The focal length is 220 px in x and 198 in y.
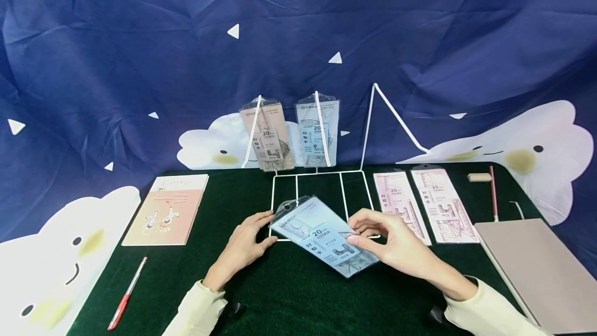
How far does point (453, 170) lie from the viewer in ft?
1.972

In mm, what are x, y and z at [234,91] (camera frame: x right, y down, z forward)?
(-115, -166, 439)

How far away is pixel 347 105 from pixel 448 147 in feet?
0.891

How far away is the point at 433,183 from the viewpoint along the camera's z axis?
22.96 inches

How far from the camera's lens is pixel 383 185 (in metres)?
0.600

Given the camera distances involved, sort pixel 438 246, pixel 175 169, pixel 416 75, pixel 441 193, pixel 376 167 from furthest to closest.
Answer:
1. pixel 175 169
2. pixel 376 167
3. pixel 441 193
4. pixel 438 246
5. pixel 416 75

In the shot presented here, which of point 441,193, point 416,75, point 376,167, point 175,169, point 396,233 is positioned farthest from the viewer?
point 175,169

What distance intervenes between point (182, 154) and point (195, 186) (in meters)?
0.110

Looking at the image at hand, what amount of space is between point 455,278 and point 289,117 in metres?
0.435

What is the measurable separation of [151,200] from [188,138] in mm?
259

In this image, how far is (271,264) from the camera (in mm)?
500

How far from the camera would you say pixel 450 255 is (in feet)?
1.538

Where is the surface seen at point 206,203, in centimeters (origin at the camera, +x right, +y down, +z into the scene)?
(-24.7, 11.4, 63.6)

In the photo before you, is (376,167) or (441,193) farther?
(376,167)

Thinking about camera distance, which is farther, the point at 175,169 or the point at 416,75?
the point at 175,169

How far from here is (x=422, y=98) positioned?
0.431 metres

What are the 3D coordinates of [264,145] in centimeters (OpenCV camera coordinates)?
(-6.6, -5.8, 52.1)

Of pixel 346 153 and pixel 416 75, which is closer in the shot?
pixel 416 75

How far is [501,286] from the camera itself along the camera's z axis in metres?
0.426

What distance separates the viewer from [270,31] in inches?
14.11

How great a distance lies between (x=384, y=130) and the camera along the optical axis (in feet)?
1.658

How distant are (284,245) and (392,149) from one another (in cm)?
36.9

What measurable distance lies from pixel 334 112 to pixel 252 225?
32.3cm
